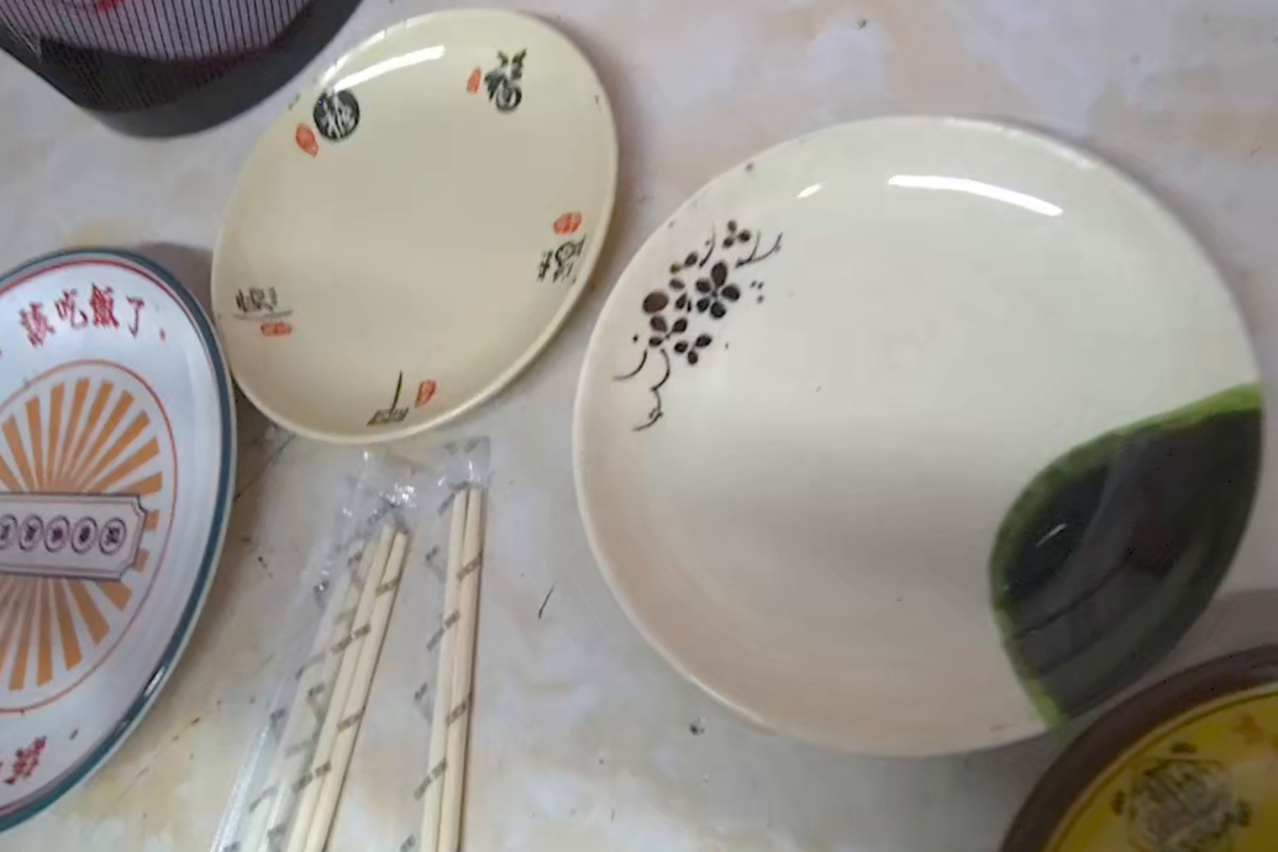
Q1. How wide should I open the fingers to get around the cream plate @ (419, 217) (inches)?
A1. 6.1 inches.

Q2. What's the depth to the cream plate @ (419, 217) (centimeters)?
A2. 29.8 centimeters.

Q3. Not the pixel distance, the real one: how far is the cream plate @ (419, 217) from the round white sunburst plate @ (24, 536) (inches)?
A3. 7.4 inches.

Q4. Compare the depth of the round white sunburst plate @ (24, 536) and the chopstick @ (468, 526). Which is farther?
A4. The round white sunburst plate.

